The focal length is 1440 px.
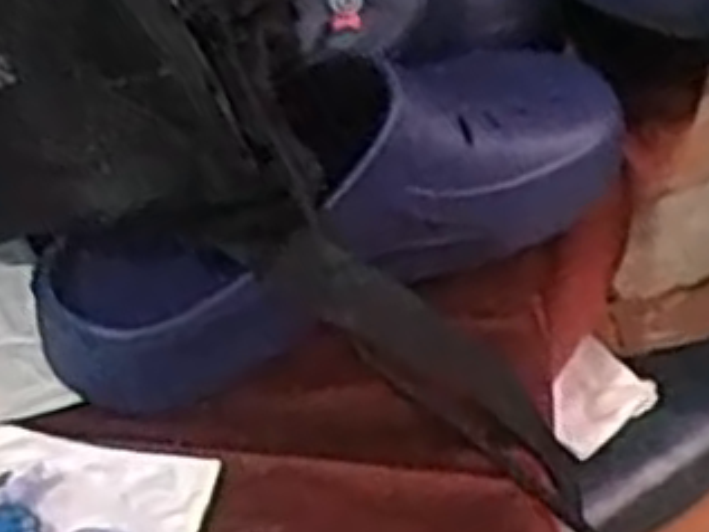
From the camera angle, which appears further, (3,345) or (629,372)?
(629,372)

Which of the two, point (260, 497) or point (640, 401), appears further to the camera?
point (640, 401)

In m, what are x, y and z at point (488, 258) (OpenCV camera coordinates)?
(0.056, -0.003, 0.598)

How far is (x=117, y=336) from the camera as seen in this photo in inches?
19.94

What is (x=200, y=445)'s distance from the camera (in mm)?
515

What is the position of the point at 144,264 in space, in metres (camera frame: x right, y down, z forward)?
(-0.080, 0.000, 0.549)

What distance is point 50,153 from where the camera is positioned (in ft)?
1.791

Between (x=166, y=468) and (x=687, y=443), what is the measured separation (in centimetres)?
36.7

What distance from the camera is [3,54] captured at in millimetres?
540

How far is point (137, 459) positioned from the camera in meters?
0.501

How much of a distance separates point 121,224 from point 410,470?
14.4 centimetres

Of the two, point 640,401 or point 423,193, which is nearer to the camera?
point 423,193

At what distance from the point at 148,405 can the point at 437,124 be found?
0.151m

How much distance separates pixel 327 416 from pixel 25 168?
147mm

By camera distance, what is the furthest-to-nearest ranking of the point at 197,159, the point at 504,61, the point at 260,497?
the point at 504,61
the point at 197,159
the point at 260,497

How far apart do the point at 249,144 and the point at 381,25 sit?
0.148 meters

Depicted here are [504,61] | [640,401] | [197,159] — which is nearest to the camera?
[197,159]

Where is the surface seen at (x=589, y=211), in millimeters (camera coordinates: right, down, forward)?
(103, -24, 630)

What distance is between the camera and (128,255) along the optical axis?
54.8 cm

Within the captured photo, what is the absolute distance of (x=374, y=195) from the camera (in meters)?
0.541

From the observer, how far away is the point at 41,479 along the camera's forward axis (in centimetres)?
49.8

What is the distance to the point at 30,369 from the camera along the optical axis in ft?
1.794

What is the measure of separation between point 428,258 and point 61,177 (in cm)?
14.6
